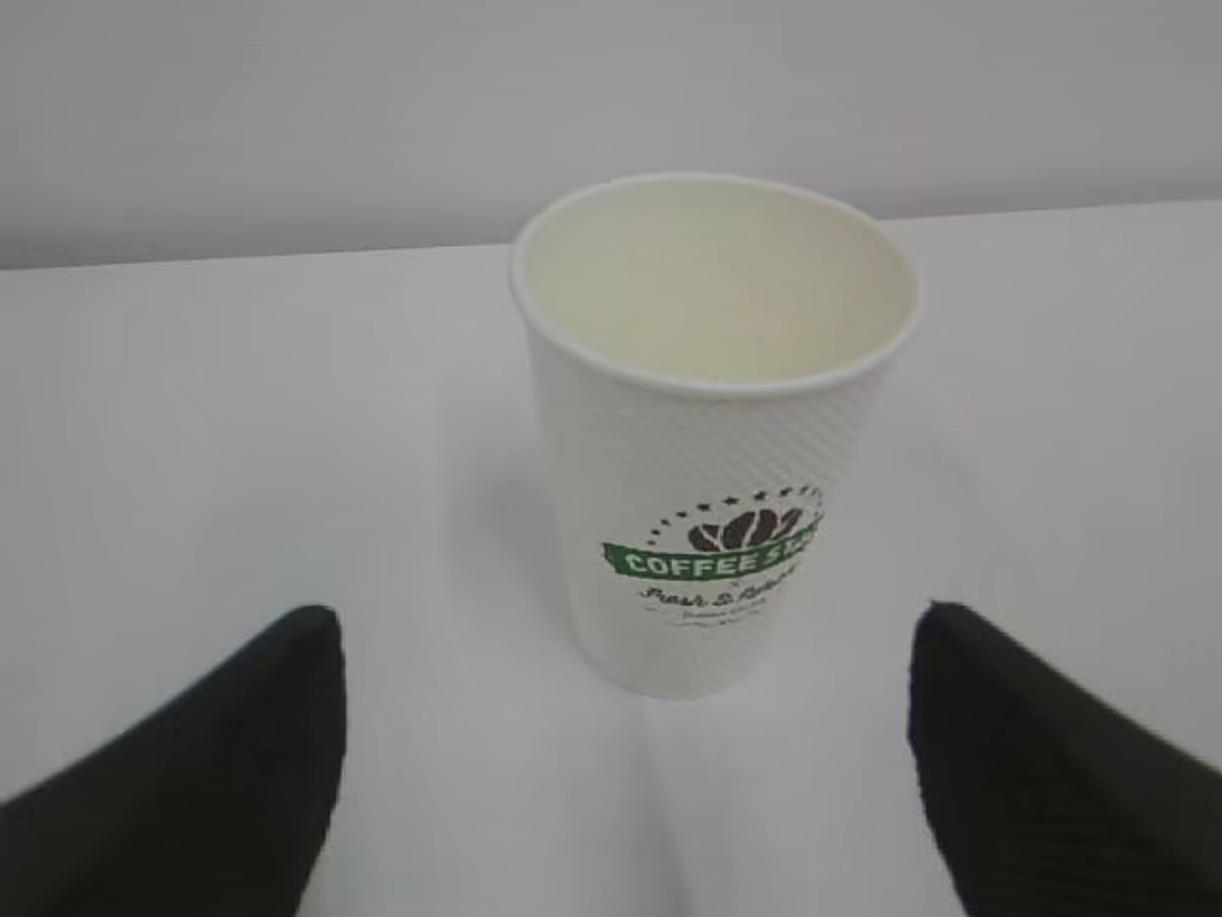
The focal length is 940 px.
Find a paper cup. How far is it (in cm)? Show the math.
Position in the image: (718, 319)
Opposite edges: (694, 174), (775, 618)
Apparent size = sqrt((775 - 694)**2 + (618 - 174)**2) = 451 px
Real size ~ 11.3 cm
Distance = focal length * real size / apparent size = 940 * 11.3 / 451 = 23.6 cm
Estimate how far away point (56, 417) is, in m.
0.333
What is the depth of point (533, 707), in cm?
25.1
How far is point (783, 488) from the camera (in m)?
0.194
